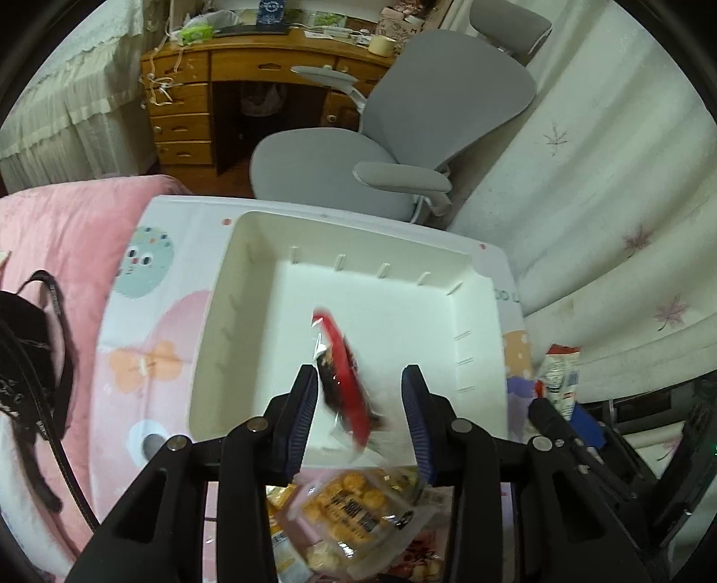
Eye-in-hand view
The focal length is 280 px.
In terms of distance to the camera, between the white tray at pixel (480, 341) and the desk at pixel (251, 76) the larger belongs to the desk.
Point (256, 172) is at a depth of 26.6 in.
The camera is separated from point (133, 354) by 9.9 in.
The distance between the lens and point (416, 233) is 17.4 in.
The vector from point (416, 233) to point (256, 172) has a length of 20.1 in.
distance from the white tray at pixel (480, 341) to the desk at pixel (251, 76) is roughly 44.4 in
